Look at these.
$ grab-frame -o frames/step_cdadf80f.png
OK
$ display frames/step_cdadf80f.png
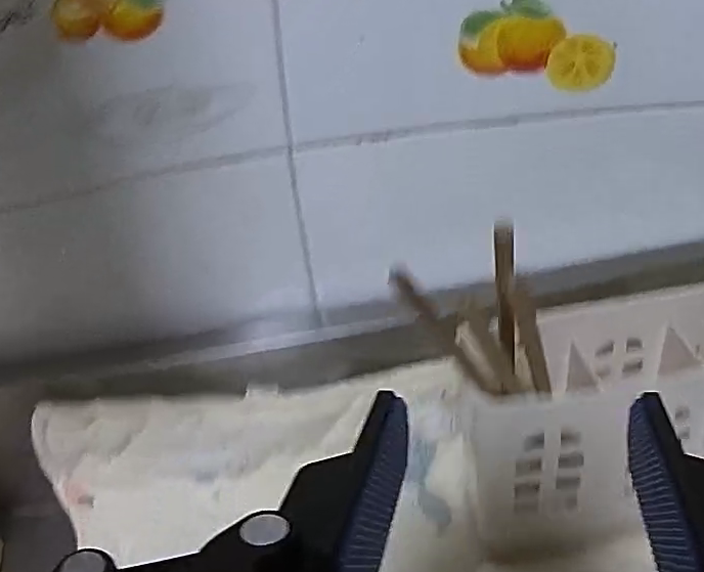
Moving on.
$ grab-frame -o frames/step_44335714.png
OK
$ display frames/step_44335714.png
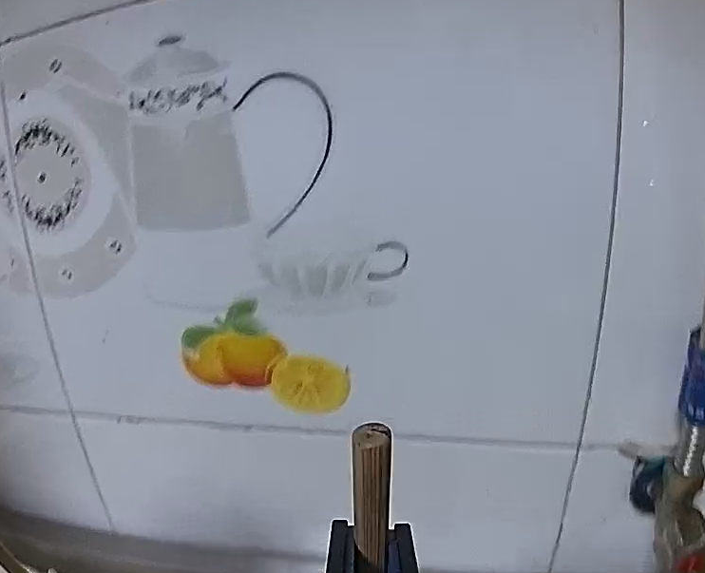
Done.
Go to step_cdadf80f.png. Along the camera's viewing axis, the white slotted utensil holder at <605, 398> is 27.4 centimetres out.
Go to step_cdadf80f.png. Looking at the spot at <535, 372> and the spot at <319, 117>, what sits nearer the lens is the spot at <535, 372>.
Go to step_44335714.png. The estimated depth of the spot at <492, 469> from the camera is 32.5 centimetres.
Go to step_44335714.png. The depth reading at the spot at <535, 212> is 26.9 centimetres.
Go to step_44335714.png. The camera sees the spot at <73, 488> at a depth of 39.7 centimetres.
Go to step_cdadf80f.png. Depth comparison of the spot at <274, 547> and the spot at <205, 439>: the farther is the spot at <205, 439>.
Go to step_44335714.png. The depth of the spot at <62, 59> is 28.0 centimetres.
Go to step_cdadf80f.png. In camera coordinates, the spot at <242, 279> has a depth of 39.3 centimetres.
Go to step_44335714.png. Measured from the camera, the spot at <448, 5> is 24.3 centimetres away.
